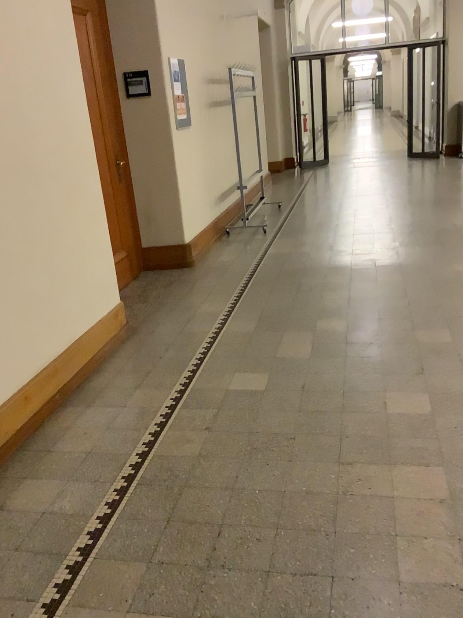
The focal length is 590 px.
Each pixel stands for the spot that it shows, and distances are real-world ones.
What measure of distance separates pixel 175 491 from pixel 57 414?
96cm

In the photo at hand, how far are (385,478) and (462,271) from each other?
8.85ft

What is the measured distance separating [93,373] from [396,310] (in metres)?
1.98

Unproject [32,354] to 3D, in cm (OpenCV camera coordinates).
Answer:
(-98, 22, 290)

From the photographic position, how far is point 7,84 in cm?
272

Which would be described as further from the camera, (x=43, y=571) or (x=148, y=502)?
(x=148, y=502)

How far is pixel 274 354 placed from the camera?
343 centimetres

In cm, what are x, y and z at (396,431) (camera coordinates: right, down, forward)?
(71, 53, 254)

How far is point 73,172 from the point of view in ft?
11.0

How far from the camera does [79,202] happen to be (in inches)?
134

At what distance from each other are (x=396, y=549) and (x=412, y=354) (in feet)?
4.96

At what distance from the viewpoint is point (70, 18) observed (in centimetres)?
333

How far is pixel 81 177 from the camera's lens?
11.3 feet

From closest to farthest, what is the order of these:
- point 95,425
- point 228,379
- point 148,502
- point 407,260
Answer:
point 148,502 < point 95,425 < point 228,379 < point 407,260

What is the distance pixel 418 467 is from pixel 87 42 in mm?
3309

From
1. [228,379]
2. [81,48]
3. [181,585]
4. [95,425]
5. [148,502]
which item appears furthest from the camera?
[81,48]

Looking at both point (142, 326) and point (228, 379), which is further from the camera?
point (142, 326)

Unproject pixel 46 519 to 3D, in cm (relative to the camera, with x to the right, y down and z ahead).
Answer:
(-69, 78, 222)

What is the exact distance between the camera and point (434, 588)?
1750 mm

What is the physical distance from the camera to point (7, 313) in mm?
2726

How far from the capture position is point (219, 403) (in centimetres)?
295

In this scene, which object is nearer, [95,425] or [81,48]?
[95,425]

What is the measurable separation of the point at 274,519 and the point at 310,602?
38 cm
